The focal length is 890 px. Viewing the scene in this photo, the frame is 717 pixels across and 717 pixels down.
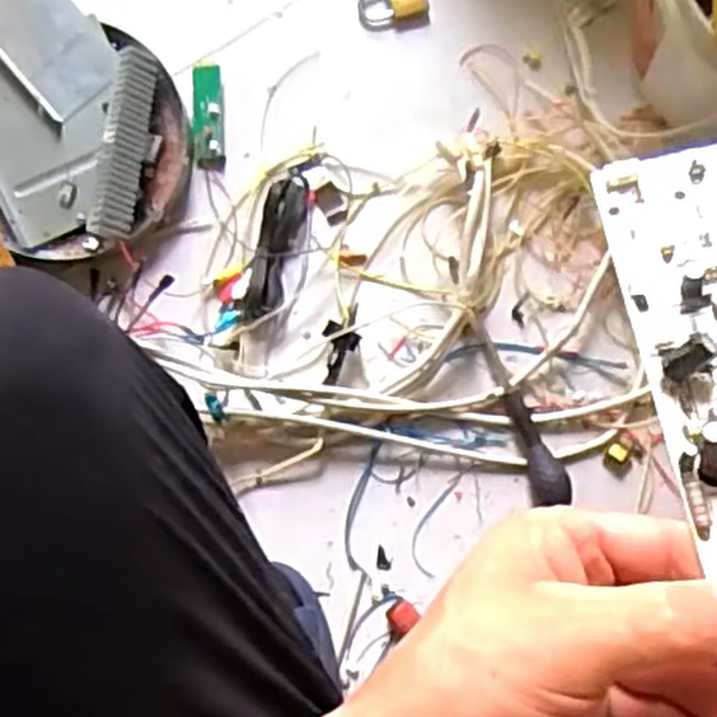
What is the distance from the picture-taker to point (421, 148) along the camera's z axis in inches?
29.84

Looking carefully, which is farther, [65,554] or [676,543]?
[65,554]

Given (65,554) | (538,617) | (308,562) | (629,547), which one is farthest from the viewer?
(308,562)

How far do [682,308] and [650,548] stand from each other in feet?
0.29

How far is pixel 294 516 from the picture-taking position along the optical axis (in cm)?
73.1

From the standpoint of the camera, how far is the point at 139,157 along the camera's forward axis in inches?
29.05

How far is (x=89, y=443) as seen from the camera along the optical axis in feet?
1.02

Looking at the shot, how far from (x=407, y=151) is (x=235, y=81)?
15.6 cm

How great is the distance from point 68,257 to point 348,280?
232 mm

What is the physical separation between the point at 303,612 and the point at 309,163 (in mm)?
365

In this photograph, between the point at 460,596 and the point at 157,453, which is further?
the point at 157,453

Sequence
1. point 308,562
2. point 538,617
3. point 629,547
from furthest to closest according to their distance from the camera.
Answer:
point 308,562, point 629,547, point 538,617

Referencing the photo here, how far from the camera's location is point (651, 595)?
246 mm

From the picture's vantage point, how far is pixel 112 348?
32.5 centimetres

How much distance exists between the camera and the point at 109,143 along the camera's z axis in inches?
28.98

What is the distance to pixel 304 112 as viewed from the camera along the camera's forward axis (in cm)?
76.8

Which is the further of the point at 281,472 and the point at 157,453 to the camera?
the point at 281,472

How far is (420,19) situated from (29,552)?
1.996 feet

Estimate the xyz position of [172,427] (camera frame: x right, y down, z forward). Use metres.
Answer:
(-0.070, 0.026, 0.339)

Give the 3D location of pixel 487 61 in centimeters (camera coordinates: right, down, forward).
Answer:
(11.1, -25.5, 77.5)

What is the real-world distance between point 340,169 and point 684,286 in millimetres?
480

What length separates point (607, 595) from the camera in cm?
24.7

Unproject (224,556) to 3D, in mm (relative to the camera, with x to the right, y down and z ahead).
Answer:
(-50, 74, 335)
